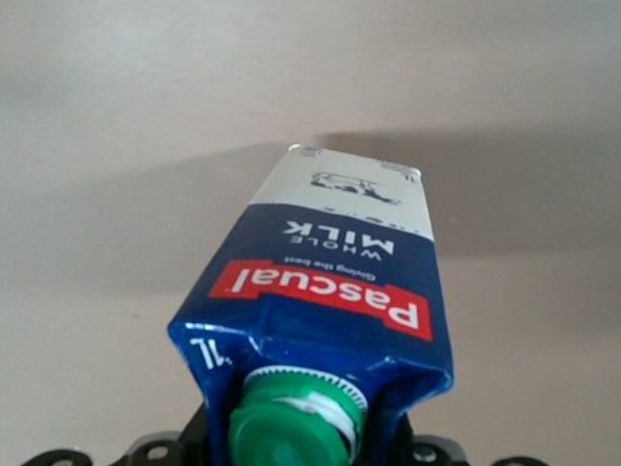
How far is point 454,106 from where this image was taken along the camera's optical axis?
12.11 inches

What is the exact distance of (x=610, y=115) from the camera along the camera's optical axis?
299 millimetres

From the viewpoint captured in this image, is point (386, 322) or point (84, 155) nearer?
point (386, 322)

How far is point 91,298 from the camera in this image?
39.2 centimetres

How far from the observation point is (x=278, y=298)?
0.133m

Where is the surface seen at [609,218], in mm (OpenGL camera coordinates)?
(195, 10, -325)

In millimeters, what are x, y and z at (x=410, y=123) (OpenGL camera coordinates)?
(62, 67, -315)

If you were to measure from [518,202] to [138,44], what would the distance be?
0.837ft

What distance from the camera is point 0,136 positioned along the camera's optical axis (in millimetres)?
347

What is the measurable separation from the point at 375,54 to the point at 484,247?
14.5cm

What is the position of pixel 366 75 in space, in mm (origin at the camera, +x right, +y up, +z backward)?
(34, 94, -306)

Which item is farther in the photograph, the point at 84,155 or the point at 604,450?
the point at 604,450

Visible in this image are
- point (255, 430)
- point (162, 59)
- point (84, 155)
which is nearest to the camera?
point (255, 430)

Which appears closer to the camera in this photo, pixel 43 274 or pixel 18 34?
pixel 18 34

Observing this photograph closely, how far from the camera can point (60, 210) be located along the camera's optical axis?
1.196ft

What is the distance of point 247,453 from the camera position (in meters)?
0.119

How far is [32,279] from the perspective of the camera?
0.391 m

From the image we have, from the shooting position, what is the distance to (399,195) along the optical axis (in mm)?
216

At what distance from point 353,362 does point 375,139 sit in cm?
22.1

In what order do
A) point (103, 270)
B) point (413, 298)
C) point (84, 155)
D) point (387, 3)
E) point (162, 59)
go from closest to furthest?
point (413, 298), point (387, 3), point (162, 59), point (84, 155), point (103, 270)

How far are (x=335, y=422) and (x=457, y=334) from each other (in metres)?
0.276

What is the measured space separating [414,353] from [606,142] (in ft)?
0.838

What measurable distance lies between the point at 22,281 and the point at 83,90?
0.157m
